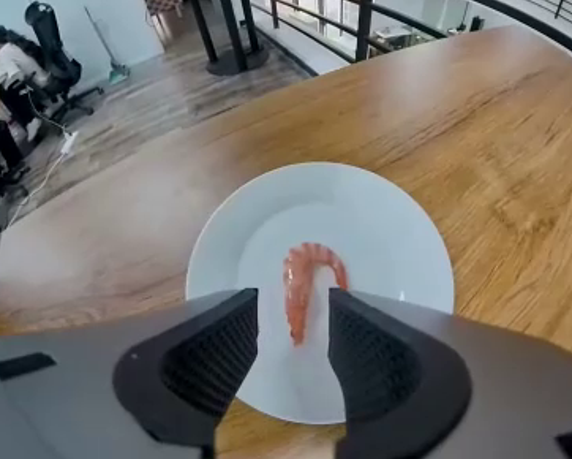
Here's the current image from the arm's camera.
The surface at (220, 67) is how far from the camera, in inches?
Maybe 57.5 in.

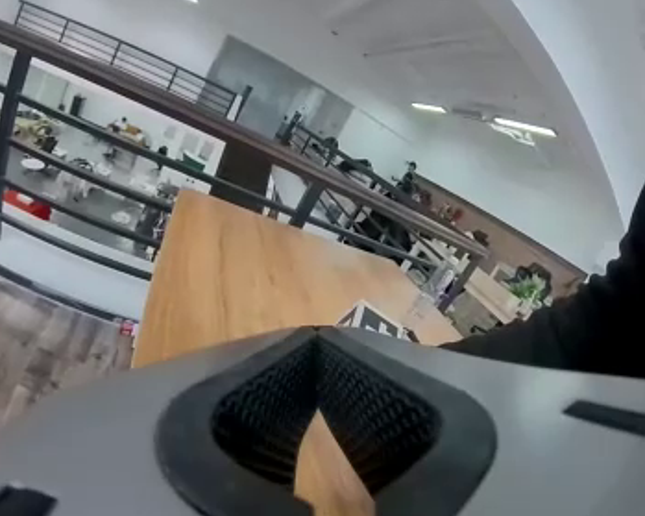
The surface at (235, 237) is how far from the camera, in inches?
Maybe 27.7 in.

